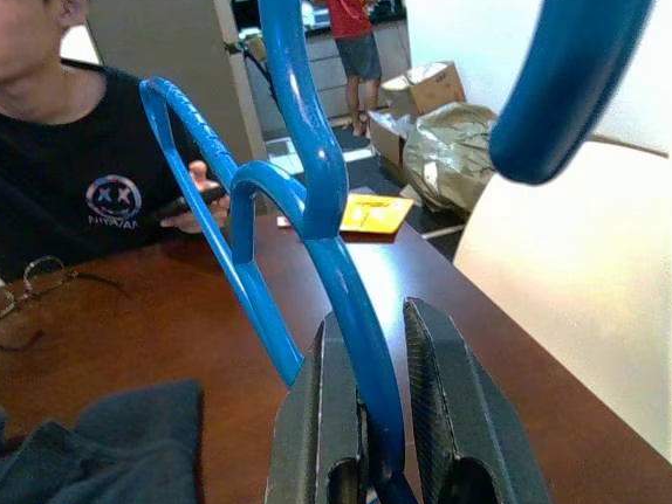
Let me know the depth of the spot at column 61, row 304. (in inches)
approx. 22.9 inches
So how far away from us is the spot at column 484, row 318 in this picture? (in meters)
approx. 0.419 meters
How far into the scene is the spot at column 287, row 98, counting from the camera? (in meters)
approx. 0.069 meters
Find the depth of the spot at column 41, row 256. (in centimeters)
approx. 72.4 centimeters
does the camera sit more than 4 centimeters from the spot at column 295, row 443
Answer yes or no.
yes
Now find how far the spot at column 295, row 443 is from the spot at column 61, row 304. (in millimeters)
approx. 611 millimeters
